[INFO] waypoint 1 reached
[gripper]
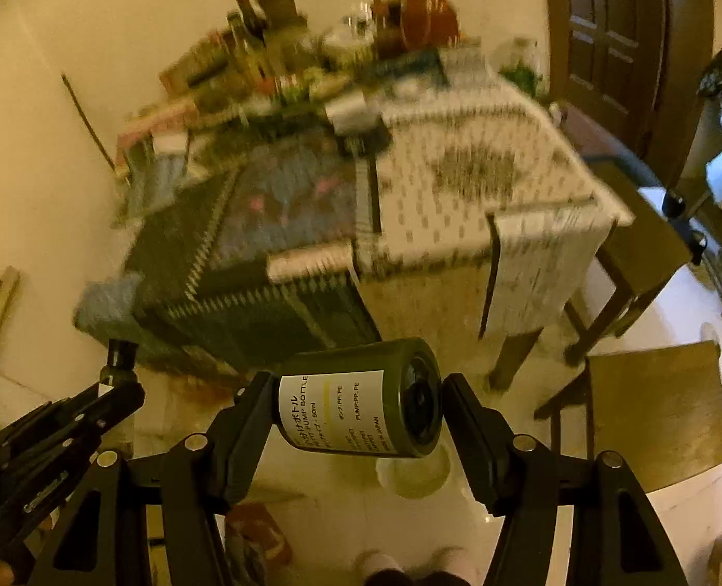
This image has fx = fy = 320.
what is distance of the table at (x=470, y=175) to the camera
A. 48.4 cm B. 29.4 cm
B.
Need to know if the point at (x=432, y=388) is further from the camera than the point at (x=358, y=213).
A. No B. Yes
A.
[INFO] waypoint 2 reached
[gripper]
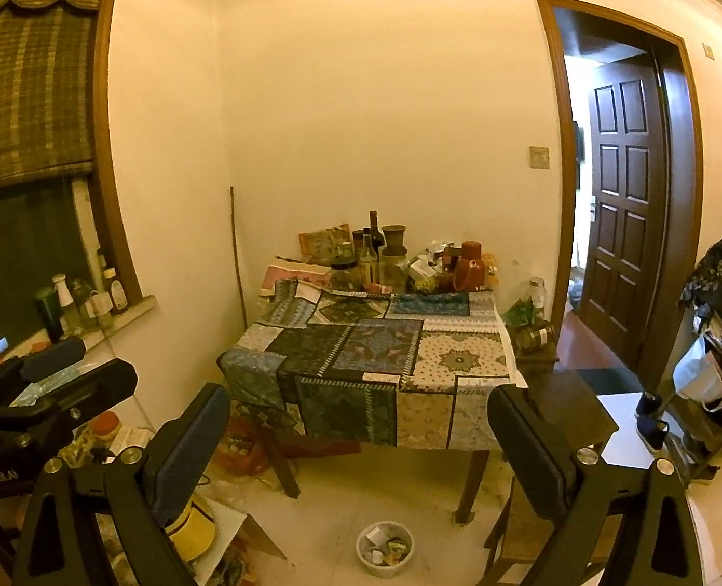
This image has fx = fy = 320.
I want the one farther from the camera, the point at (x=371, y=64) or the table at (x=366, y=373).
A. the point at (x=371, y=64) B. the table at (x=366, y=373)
A.
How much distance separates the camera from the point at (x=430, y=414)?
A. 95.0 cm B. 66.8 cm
B.
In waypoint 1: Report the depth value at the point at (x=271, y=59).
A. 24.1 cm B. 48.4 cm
B.
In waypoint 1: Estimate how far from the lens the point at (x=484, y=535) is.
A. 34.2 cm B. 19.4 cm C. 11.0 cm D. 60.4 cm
D.
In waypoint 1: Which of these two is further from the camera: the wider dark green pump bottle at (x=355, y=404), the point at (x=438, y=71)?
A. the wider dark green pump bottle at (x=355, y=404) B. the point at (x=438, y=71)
B.
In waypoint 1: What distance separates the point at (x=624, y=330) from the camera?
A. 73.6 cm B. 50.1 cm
A.
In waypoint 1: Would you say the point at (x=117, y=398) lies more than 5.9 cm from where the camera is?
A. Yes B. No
A.
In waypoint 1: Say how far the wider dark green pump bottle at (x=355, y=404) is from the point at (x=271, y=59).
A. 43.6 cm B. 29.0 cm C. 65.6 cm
C.
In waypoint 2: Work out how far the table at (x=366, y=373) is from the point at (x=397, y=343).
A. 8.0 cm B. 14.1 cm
B.
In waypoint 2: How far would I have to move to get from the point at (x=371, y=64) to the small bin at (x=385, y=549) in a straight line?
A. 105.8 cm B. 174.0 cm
B.
